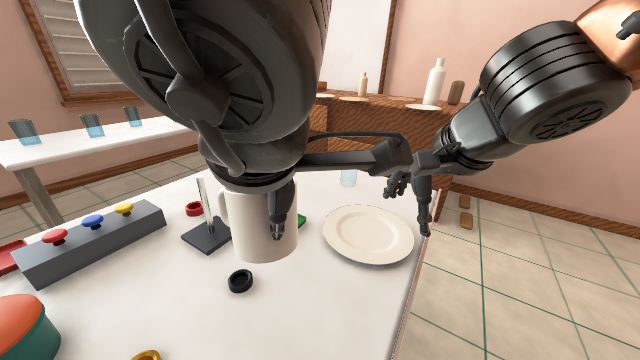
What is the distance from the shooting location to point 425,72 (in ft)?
6.909

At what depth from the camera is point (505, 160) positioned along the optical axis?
6.709 feet

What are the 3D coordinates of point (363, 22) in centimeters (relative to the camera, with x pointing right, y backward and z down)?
(41.0, -215.1, -148.6)

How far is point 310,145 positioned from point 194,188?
59.89 inches

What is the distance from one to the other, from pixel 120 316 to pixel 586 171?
2.843 m

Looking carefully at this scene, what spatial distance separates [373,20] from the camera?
210.3 cm

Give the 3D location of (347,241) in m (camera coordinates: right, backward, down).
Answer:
(0.070, -0.579, 0.156)

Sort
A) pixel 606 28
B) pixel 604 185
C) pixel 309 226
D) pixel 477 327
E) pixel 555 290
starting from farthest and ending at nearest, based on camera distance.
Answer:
pixel 604 185 → pixel 555 290 → pixel 477 327 → pixel 309 226 → pixel 606 28

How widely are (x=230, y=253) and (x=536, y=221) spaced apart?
8.210ft

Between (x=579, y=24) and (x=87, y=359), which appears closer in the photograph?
(x=579, y=24)

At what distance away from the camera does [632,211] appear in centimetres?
175.4

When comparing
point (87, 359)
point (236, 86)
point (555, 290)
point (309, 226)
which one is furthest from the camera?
point (555, 290)

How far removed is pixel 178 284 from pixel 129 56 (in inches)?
20.49

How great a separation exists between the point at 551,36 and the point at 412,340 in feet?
4.167

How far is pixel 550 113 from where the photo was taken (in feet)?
0.520

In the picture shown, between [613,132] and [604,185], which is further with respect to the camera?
[604,185]

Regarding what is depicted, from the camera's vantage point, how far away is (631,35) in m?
0.132

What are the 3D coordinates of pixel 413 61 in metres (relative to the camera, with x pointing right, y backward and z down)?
(0.870, -2.122, -1.103)

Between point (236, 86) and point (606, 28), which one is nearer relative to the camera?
point (236, 86)

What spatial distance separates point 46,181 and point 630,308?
13.797 ft

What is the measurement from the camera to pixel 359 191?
82.0cm

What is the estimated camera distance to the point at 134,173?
2449 millimetres

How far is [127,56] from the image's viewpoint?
0.203 feet
